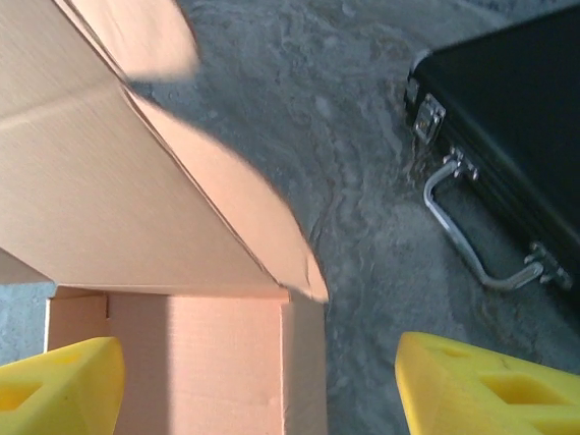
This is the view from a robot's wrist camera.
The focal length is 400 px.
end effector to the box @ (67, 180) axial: 5.5 centimeters
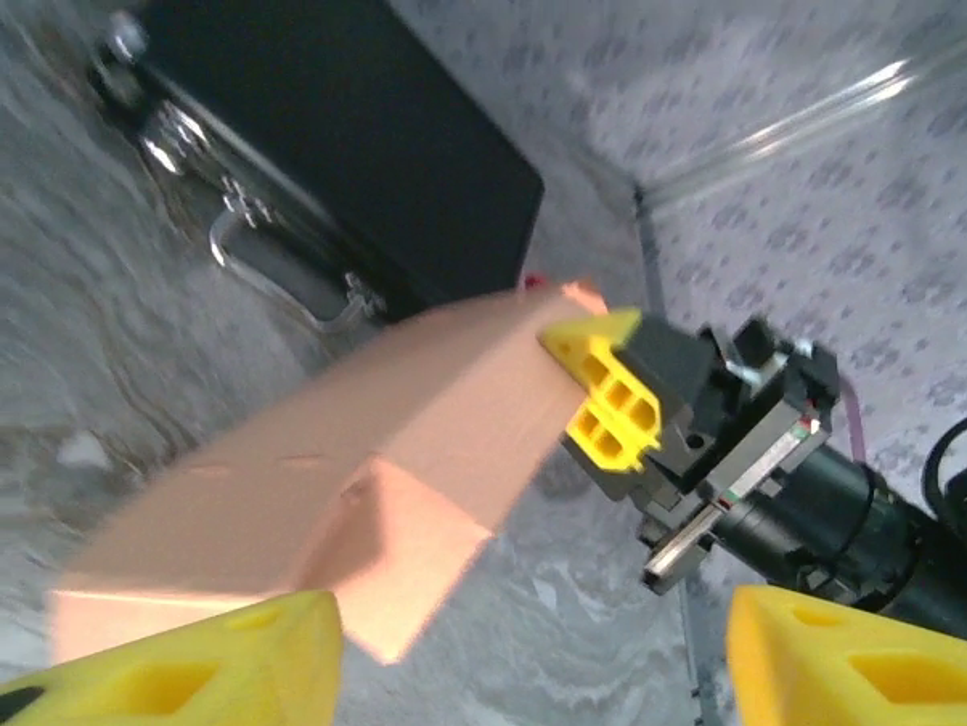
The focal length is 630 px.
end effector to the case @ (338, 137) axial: 36.6 centimeters
